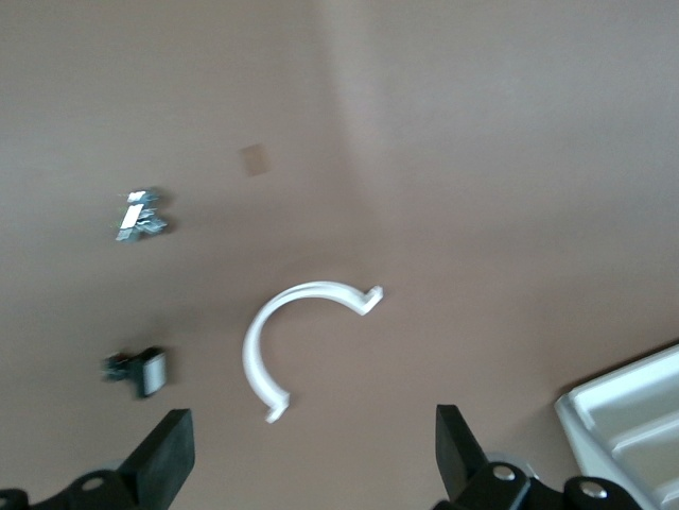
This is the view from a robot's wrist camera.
Nearer to camera: the surface at (x=331, y=180), or the surface at (x=250, y=455)? The surface at (x=331, y=180)
Which is closer: the surface at (x=325, y=135), the surface at (x=112, y=385)? The surface at (x=325, y=135)
Please report the distance between the lens and the surface at (x=197, y=165). ~16.7 inches
How far away does the surface at (x=288, y=201) sit from the point where this was shot? ~17.1 inches
Estimate how far from the lens the surface at (x=52, y=438) is. ~19.6 inches
From the surface at (x=331, y=180), how far is the surface at (x=325, y=135)? ~1.8 inches
